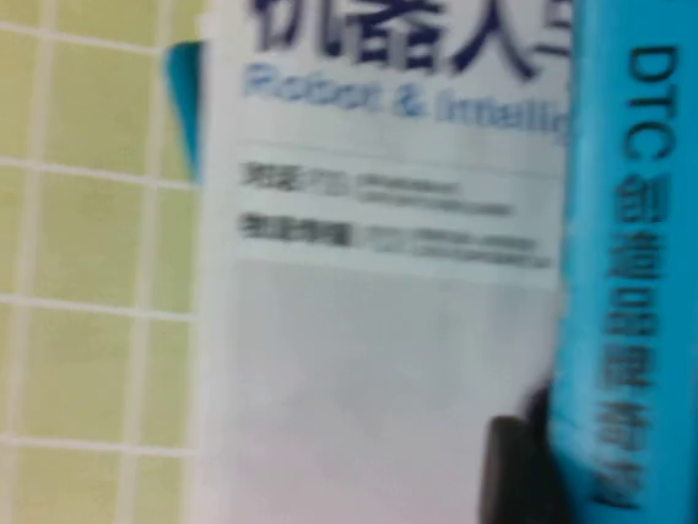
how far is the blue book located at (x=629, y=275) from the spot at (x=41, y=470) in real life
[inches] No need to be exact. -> Somewhere around 9 inches.
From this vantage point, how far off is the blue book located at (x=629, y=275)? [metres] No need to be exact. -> Its depth is about 0.10 metres.
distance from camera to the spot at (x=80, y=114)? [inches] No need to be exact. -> 11 inches from the camera.
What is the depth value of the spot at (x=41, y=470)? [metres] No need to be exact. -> Approximately 0.27 metres.
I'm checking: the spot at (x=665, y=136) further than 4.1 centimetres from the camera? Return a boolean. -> true
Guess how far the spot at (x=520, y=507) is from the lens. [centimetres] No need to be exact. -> Roughly 9 centimetres from the viewpoint.
